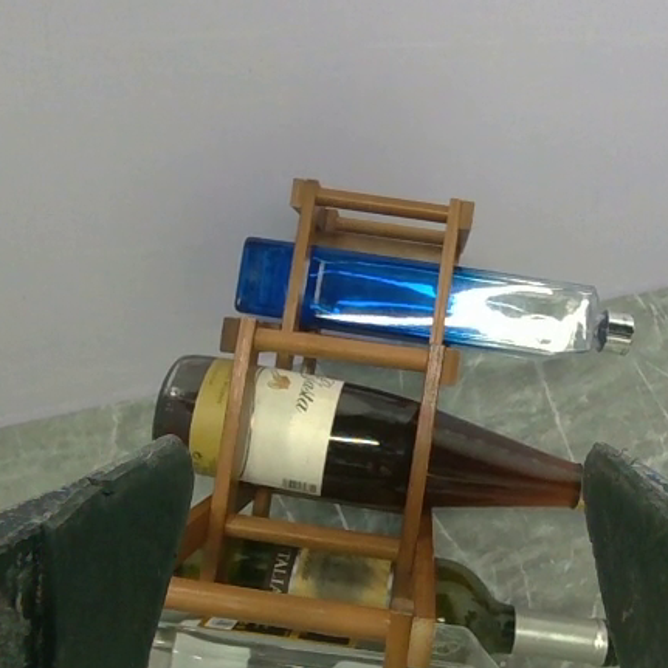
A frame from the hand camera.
To make space for a caption beside the green bottle near (478,602), away from the blue bottle near (377,296), should the image be padded on the left or right edge? Answer: right
Scanning the photo bottom row first and moving up, which gets encountered earlier, the dark wine bottle near (485,467) or the green bottle near (478,602)? Answer: the green bottle
To carry the blue bottle near (377,296) over to the dark wine bottle near (485,467), should the arm head toward the left side of the frame? Answer: no
Using clock directions with 12 straight ahead, is the dark wine bottle near (485,467) nearer 3 o'clock or 9 o'clock for someone behind the camera facing the same way? Answer: 3 o'clock
Would you need to subtract from the green bottle near (478,602)'s x-coordinate to reach the centre's x? Answer: yes
